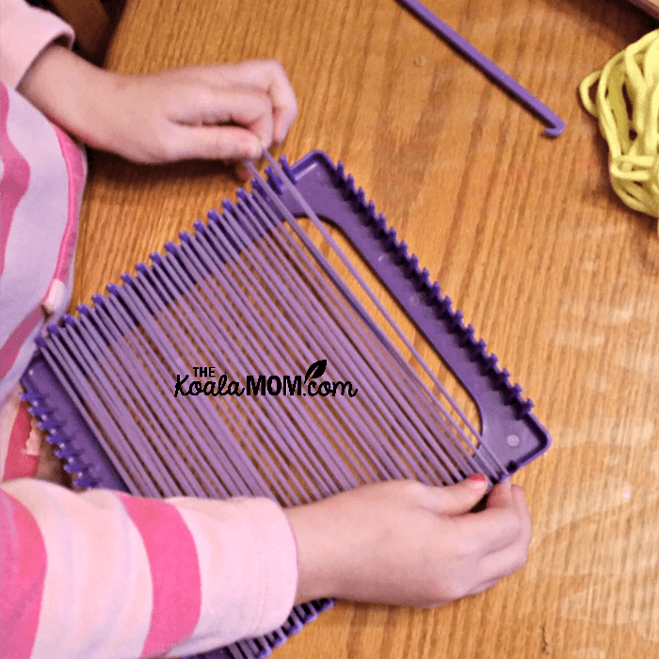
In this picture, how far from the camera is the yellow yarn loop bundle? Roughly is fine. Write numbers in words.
Five hundred six millimetres
